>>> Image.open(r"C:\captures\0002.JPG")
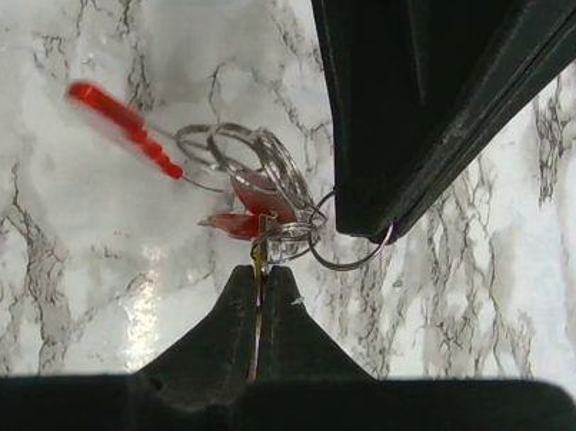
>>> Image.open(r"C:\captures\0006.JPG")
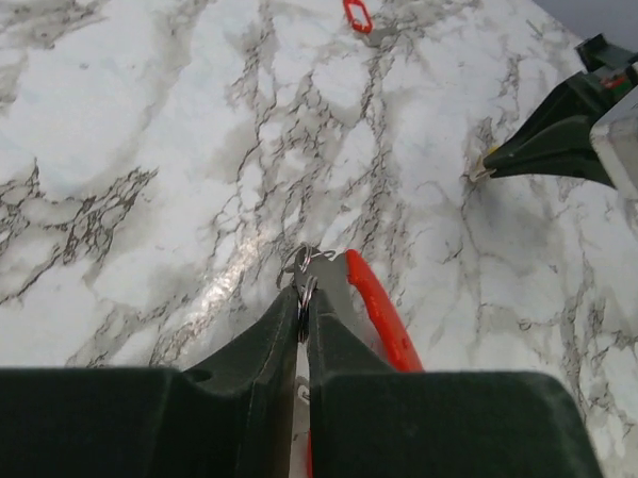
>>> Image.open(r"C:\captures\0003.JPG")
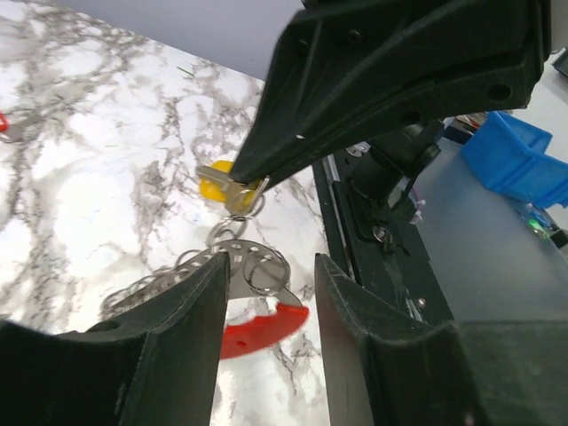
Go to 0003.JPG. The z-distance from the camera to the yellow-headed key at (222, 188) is 17 centimeters.
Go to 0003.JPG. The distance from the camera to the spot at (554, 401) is 3 centimeters.
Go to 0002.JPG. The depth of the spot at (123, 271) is 28 centimeters.
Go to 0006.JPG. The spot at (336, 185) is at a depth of 28 centimeters.
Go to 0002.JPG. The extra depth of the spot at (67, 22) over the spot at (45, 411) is 23 centimeters.
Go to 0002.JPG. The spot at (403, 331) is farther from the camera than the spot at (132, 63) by 7 centimeters.
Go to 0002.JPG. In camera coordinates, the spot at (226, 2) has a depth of 28 centimeters.
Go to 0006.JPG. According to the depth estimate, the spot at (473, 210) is 32 centimeters from the camera.
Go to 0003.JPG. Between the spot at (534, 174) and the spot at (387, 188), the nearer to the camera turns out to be the spot at (387, 188).
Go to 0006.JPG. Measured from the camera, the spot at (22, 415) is 3 centimeters away.
